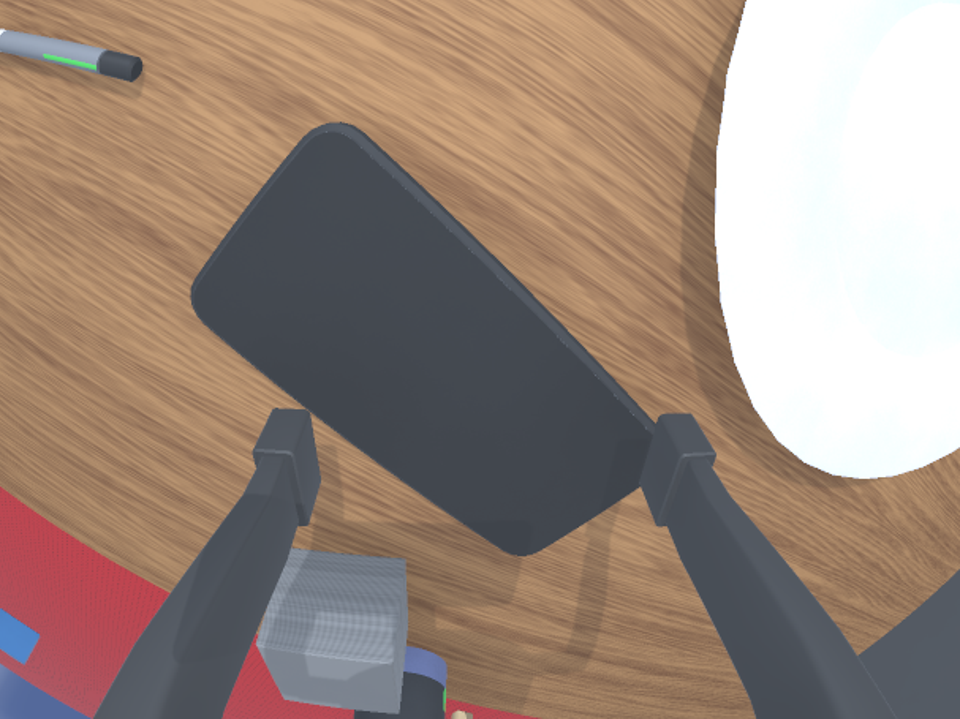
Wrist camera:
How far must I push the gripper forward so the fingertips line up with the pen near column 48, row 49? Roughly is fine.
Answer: About 3cm along the axis.
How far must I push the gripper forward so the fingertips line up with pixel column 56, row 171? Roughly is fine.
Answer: About 4cm along the axis.
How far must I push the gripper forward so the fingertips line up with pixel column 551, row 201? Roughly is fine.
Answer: About 3cm along the axis.
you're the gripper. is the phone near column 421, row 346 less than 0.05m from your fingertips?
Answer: Yes
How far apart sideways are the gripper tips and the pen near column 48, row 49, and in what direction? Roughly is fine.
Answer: Close to 13cm to the left.
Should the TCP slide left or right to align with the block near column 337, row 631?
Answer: Easy: left.
